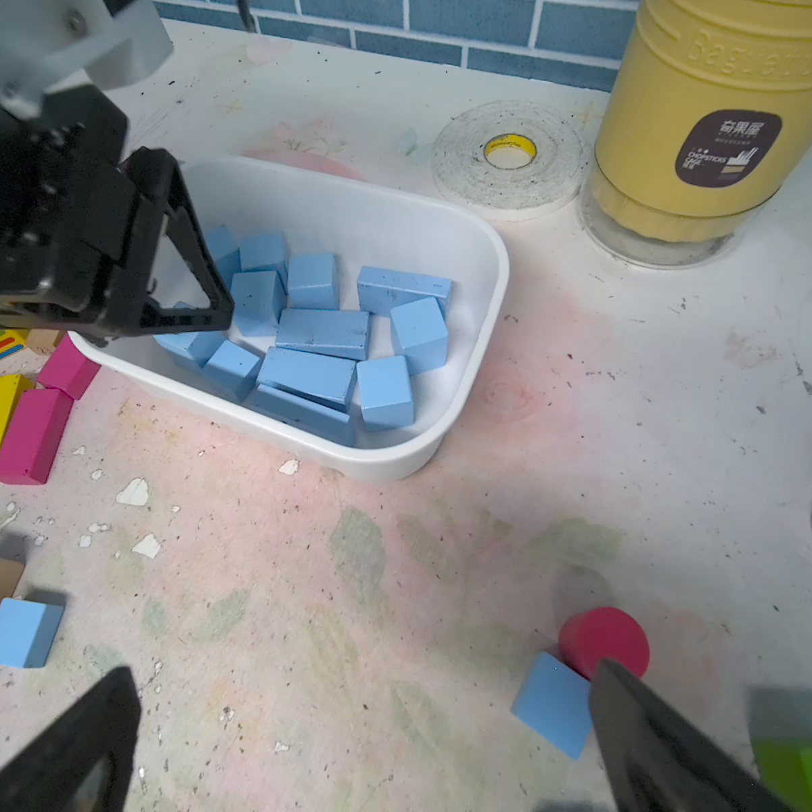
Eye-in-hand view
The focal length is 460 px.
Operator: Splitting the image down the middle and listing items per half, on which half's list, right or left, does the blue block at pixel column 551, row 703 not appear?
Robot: left
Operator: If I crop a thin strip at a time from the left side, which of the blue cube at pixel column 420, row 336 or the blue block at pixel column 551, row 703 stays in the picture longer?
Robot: the blue block
